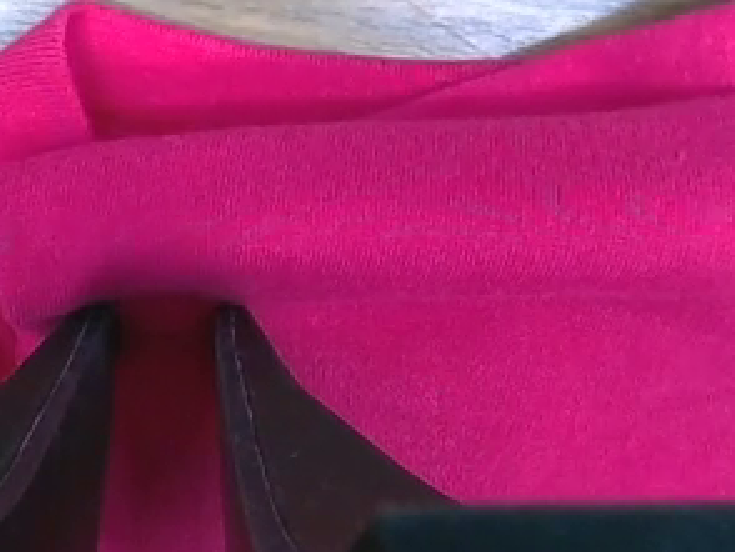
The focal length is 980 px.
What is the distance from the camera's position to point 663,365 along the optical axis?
16.7 cm

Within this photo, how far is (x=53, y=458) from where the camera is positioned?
0.297 ft

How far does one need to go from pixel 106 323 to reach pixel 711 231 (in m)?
0.087

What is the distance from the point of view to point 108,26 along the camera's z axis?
0.140 meters

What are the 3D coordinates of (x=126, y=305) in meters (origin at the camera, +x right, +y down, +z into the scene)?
(-0.036, 0.005, 0.142)

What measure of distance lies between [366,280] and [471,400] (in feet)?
0.096

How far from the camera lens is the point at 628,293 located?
0.156 m

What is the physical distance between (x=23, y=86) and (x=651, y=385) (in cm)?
10.9

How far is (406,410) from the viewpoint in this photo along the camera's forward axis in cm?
16.0

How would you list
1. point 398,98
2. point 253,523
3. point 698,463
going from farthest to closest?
point 698,463
point 398,98
point 253,523

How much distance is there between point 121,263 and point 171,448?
0.033m

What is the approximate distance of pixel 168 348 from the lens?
146 mm

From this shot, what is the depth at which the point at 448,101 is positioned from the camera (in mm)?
154

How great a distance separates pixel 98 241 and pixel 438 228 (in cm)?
4.8

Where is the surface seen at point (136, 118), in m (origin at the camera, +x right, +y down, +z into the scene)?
(-0.035, -0.024, 0.145)

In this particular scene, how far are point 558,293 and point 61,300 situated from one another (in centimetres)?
7.4

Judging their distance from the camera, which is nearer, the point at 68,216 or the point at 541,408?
the point at 68,216

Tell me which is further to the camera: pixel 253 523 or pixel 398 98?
pixel 398 98

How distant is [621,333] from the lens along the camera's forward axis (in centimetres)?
16.4

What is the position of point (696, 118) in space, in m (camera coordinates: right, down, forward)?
(0.047, -0.023, 0.150)

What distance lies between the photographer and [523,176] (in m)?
0.144

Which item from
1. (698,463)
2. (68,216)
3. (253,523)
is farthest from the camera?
(698,463)
